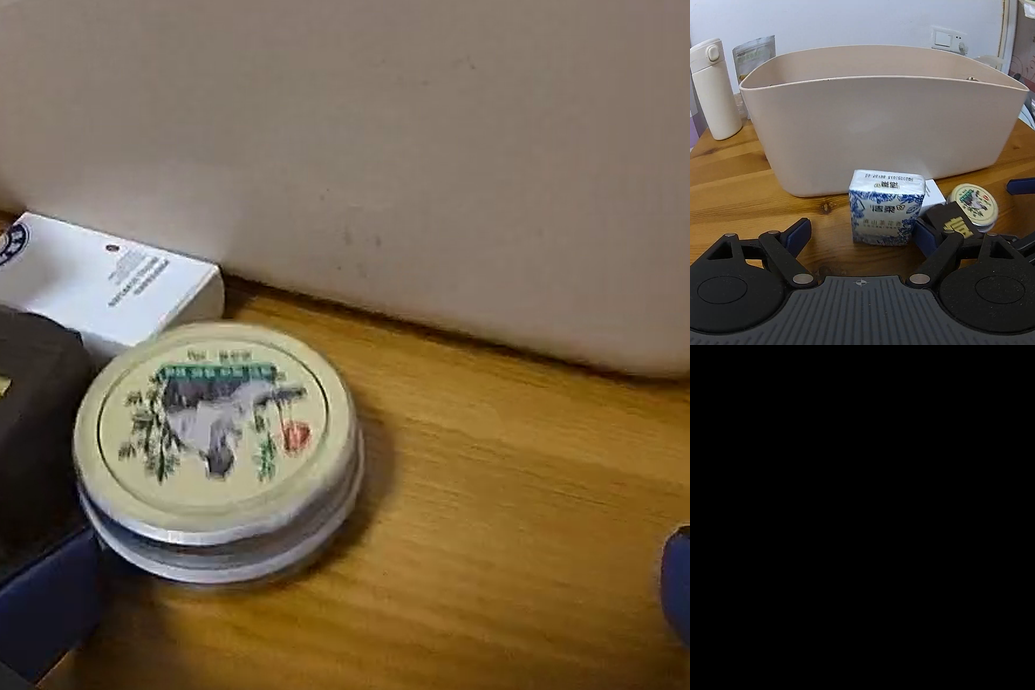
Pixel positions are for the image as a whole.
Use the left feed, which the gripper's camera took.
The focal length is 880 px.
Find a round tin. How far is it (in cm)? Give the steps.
Position in the image: (216, 439)
Edges: (77, 476), (361, 431)
Apparent span = √((361 − 77)² + (476 − 431)²) = 288 px
Actual span ≈ 5.1 cm
Depth = focal length × actual span ÷ apparent span = 880 × 5.1 ÷ 288 = 15.6 cm
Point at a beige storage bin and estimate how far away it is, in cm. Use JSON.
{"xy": [356, 35], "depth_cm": 14.2}
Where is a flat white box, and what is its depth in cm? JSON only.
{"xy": [93, 288], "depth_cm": 19.3}
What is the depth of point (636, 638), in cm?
14.8
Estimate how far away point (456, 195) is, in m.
0.162
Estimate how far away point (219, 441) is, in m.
0.153
